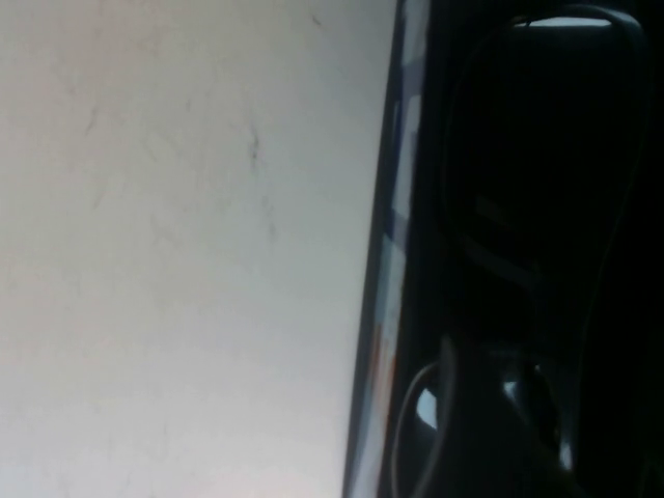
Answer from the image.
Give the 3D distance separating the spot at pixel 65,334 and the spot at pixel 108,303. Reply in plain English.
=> Close to 1.6cm.
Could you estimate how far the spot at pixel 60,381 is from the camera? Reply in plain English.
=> Around 17.3cm.
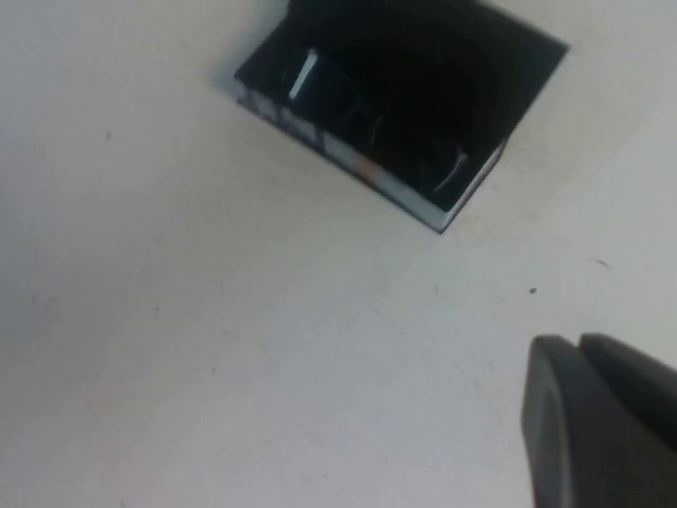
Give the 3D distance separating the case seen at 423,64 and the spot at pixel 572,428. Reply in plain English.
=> Close to 35.6cm.
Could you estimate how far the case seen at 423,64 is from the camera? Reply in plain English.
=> Around 41.0cm.
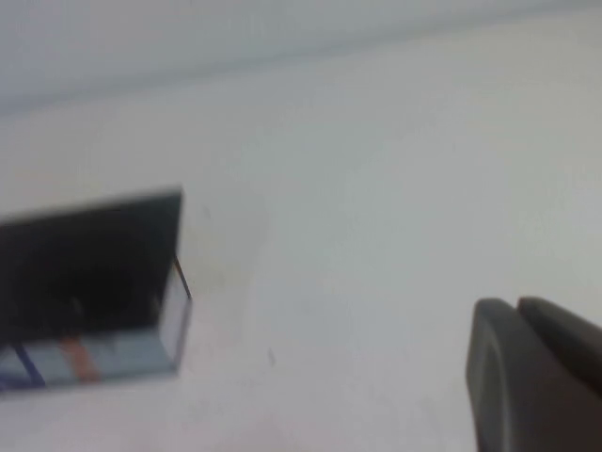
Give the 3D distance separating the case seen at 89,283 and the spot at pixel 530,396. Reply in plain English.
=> Close to 32.2cm.
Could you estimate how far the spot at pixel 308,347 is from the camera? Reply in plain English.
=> Around 34.9cm.
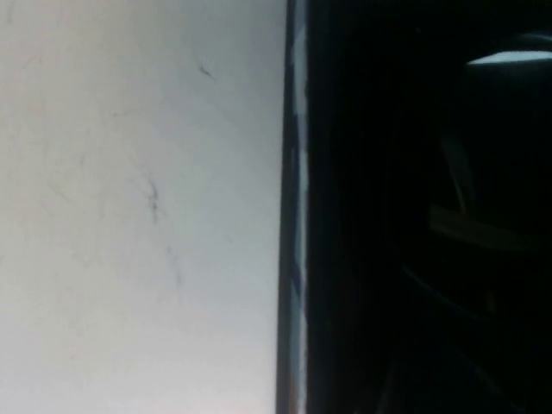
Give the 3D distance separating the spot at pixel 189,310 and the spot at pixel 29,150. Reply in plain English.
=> Close to 5.7cm.
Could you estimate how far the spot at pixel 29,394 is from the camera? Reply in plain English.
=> Around 14.1cm.
